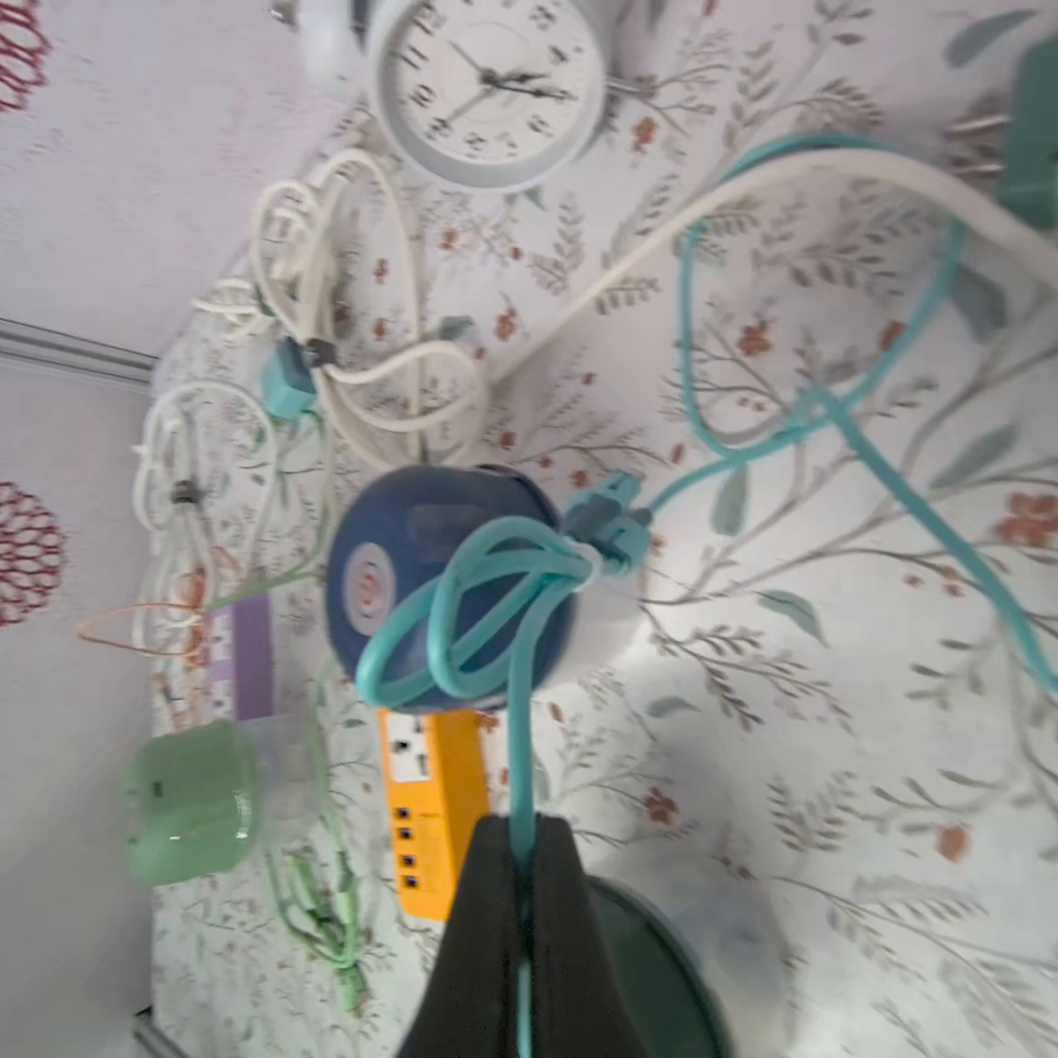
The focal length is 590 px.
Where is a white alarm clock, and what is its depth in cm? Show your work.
Position in the image: (486, 75)
Opposite edges: (368, 95), (606, 95)
Size in pixels = 606 - 368 = 238 px
Real size ≈ 10.2 cm
Depth = focal length * real size / size in pixels = 590 * 10.2 / 238 = 25.3 cm
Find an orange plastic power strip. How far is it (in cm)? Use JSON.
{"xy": [433, 747], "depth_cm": 30.6}
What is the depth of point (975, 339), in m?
0.187
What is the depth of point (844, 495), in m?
0.210
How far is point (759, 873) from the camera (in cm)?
22.0
